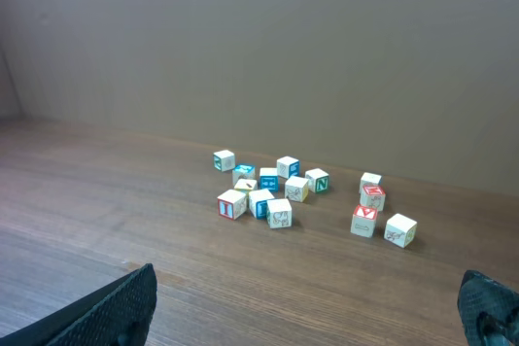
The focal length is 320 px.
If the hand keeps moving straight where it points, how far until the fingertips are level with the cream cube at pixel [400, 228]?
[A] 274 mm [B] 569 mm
A
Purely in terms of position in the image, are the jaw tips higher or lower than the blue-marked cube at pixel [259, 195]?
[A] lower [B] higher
A
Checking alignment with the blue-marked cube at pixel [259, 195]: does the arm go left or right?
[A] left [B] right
A
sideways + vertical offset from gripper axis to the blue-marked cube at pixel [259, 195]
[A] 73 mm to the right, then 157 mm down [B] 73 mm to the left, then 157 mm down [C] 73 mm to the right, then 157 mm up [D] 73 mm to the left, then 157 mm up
B
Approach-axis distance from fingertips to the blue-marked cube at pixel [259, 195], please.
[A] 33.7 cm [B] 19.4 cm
A
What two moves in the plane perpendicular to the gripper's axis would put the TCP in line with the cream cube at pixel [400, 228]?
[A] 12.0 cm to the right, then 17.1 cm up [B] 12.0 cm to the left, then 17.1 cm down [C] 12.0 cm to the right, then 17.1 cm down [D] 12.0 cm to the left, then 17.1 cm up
C
